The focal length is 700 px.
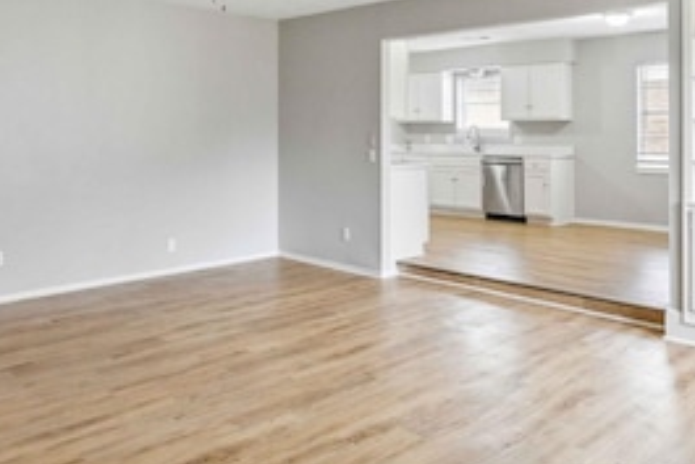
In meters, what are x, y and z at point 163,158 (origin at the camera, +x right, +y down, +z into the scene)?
(-1.70, -0.71, 6.42)

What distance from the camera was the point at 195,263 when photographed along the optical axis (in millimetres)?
6780

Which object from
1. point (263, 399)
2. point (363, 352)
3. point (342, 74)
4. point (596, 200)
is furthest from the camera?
point (596, 200)

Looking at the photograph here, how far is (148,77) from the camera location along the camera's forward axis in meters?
6.18

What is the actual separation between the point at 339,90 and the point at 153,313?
9.15 feet

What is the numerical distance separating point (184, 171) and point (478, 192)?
15.3ft

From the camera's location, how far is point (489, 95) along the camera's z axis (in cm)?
1021

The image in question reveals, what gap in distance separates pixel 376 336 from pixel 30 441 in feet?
7.15

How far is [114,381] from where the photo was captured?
3879 mm

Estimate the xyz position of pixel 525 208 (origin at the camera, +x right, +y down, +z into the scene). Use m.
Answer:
(2.31, -0.36, 9.22)

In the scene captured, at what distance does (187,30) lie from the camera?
6407 mm

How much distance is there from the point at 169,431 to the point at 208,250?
12.2 ft

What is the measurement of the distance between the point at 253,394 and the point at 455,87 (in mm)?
7796

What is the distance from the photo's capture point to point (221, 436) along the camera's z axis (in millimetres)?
3228

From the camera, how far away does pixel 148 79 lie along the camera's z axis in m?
6.18

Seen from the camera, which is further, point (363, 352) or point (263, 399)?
point (363, 352)

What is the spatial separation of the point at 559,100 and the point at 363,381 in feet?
21.1

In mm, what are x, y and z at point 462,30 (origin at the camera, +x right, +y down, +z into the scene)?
(946, -1683, 5623)

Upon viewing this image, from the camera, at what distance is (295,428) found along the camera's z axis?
330 centimetres

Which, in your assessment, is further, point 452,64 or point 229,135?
point 452,64

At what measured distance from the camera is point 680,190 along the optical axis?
4502 mm

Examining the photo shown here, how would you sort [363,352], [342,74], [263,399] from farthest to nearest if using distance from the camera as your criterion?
[342,74], [363,352], [263,399]

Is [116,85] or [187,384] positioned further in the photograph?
[116,85]
